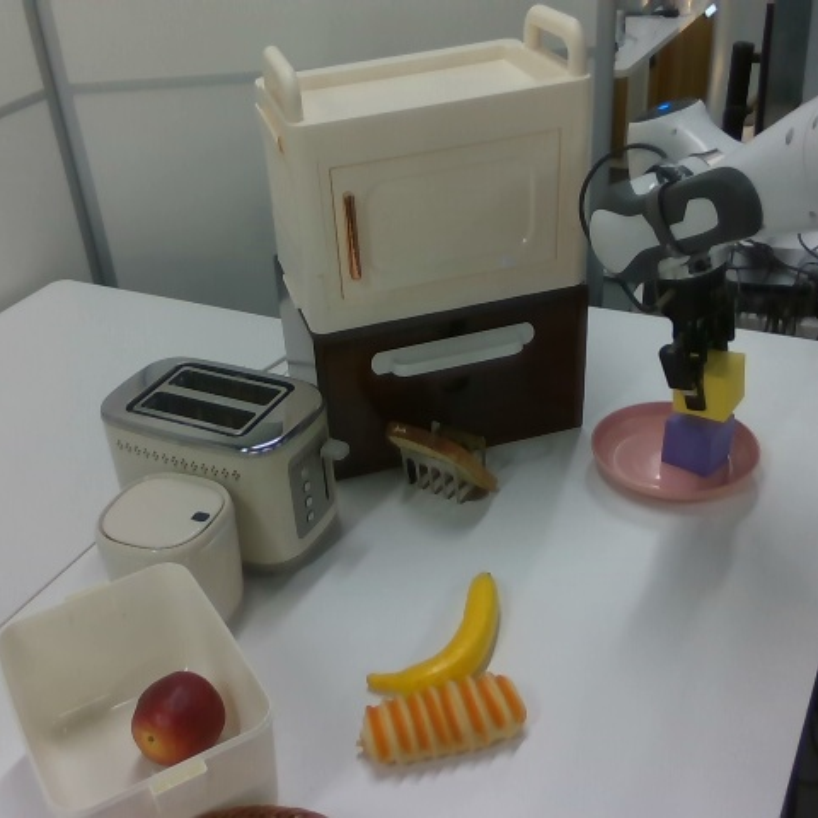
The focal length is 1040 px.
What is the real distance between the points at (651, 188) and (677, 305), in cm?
20.9
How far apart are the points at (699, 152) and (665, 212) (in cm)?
14.2
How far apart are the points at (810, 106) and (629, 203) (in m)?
0.212
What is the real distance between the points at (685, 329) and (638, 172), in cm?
19.1
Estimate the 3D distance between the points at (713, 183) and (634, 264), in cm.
16.3
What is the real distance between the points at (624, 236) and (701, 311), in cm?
21.6
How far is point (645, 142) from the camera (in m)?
1.061
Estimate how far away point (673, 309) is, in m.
1.160
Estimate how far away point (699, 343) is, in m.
1.180
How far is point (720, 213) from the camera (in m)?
0.844
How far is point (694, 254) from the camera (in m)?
1.010
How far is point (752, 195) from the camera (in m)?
0.818
